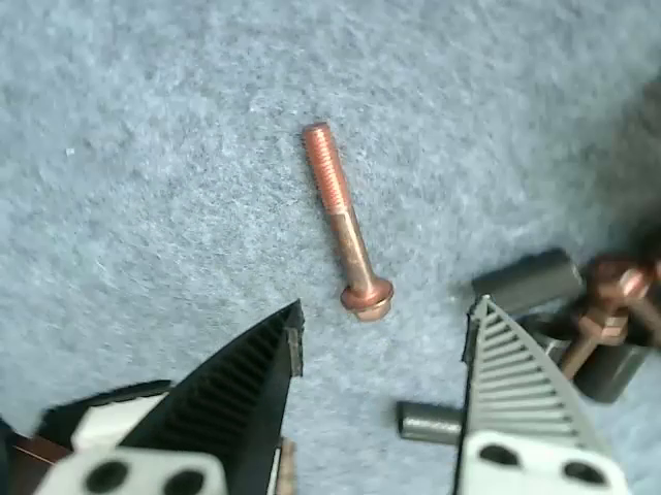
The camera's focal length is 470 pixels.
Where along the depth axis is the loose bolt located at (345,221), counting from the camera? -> approx. 16.2 cm
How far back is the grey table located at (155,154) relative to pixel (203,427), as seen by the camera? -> approx. 7.6 cm
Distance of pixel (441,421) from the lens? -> approx. 21.2 cm
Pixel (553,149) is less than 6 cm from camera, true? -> nope
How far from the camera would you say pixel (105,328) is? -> approx. 21.0 cm
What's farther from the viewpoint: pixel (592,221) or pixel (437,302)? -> pixel (437,302)
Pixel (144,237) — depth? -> approx. 18.1 cm
